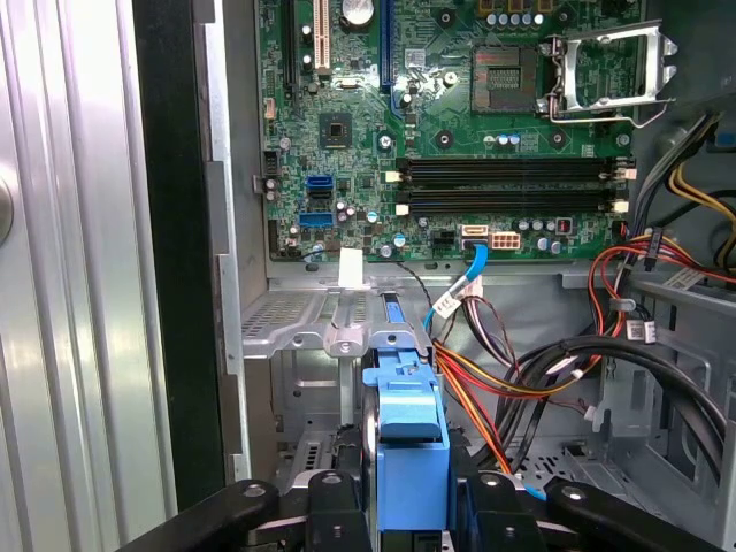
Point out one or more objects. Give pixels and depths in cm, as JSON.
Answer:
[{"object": "disk", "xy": [411, 443], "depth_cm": 13.4}]

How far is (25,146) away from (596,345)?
1.314 ft

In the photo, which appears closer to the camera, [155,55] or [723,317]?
[155,55]

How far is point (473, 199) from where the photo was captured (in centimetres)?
29.9

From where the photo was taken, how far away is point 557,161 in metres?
0.29

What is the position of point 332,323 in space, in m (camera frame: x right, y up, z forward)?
(-0.016, -0.019, 0.204)

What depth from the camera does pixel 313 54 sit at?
0.934ft

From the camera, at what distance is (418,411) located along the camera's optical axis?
134 mm

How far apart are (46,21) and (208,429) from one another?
312 millimetres

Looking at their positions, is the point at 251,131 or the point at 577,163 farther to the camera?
the point at 577,163

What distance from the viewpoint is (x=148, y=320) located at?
0.34 meters

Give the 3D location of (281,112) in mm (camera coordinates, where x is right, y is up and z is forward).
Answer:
(-56, 109, 293)

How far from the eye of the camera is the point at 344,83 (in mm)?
290

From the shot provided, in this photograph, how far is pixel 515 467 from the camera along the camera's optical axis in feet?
1.02

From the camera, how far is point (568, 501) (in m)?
0.10

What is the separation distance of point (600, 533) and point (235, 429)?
4.84 inches

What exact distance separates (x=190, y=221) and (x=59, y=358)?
0.874 feet

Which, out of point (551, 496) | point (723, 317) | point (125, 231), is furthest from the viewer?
point (125, 231)
